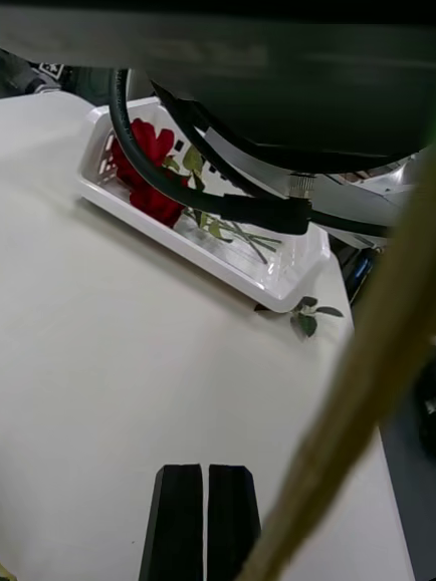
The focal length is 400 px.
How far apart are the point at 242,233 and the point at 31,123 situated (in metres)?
0.404

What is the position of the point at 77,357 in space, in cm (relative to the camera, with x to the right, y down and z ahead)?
(-12.6, 6.1, 35.3)

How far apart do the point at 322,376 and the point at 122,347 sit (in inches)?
11.05

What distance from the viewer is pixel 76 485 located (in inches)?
10.80

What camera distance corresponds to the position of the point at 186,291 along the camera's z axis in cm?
51.6

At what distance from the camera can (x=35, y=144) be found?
599mm

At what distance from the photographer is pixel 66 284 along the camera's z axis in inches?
16.26

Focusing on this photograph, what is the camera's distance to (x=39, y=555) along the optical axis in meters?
0.235

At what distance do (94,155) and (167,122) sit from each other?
20.8 centimetres

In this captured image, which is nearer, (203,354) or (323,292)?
(203,354)

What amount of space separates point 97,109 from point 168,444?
416 millimetres

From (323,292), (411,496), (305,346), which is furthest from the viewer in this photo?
(411,496)

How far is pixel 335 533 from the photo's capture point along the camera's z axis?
1.169 ft

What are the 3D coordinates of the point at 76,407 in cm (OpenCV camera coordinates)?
(-11.4, 9.5, 31.7)

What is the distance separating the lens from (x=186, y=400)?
38.0 centimetres

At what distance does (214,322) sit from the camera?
1.628ft

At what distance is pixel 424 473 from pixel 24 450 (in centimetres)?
194.7

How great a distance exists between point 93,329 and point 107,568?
20.2cm

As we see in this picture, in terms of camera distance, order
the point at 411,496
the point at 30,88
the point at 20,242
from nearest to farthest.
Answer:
the point at 20,242 → the point at 411,496 → the point at 30,88

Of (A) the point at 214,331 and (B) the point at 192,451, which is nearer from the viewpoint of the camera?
(B) the point at 192,451

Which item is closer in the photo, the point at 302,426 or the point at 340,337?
the point at 302,426

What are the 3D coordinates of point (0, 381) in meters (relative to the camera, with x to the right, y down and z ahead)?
(-0.168, 0.071, 0.299)

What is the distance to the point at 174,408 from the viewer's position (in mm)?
366
